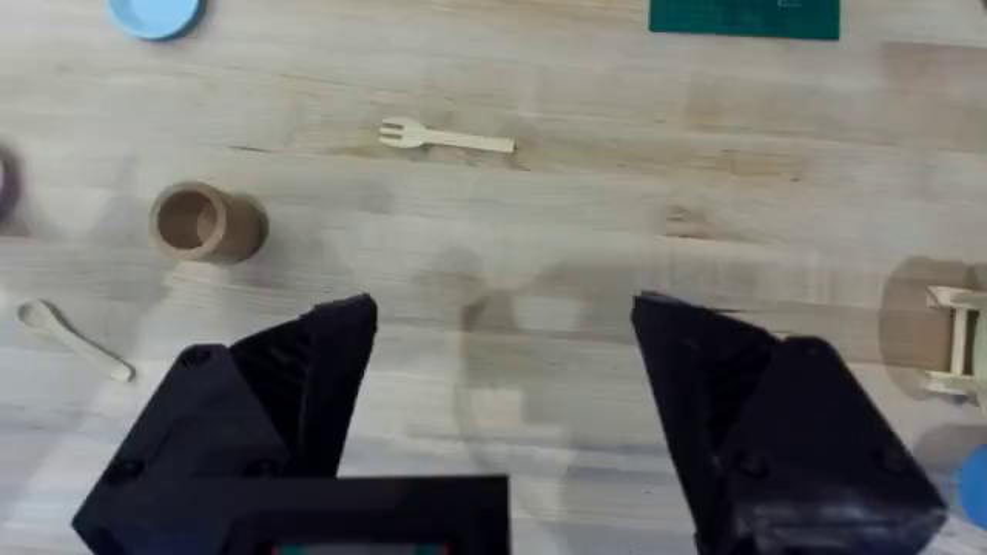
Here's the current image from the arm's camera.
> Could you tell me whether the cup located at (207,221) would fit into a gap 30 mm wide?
no
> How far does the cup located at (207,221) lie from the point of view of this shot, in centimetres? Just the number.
44.3
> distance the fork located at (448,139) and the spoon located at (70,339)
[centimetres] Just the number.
35.2
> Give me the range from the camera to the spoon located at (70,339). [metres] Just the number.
0.462
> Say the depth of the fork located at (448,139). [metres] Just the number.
0.471
